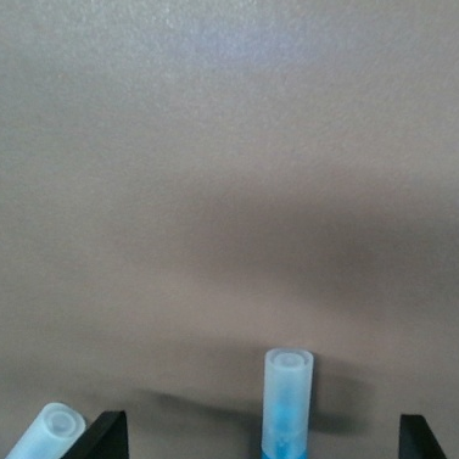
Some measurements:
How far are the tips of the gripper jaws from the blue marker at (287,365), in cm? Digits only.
2.7

